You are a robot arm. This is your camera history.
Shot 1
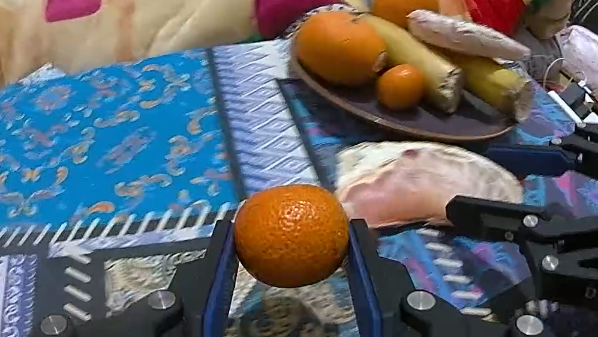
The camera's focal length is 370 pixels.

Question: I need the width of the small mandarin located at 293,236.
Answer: 3.5 cm

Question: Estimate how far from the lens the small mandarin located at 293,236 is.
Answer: 10.2 cm

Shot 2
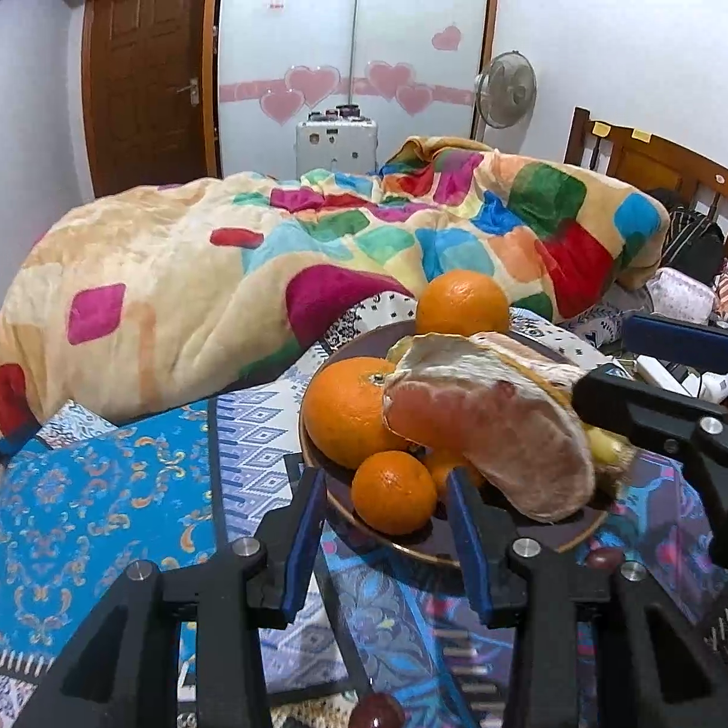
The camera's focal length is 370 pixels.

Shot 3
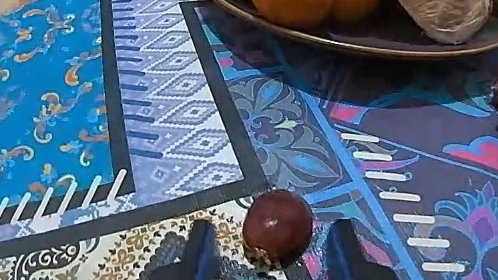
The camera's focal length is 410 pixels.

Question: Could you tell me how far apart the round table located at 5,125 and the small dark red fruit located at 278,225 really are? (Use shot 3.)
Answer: 13.5 cm

